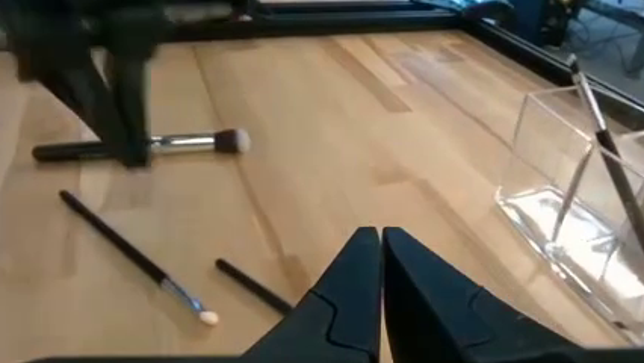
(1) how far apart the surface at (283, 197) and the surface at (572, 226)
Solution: 18 cm.
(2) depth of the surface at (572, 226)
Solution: 30 cm.
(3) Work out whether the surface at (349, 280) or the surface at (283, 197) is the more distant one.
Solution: The surface at (283, 197).
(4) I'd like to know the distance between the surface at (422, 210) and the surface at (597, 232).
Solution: 10 cm.
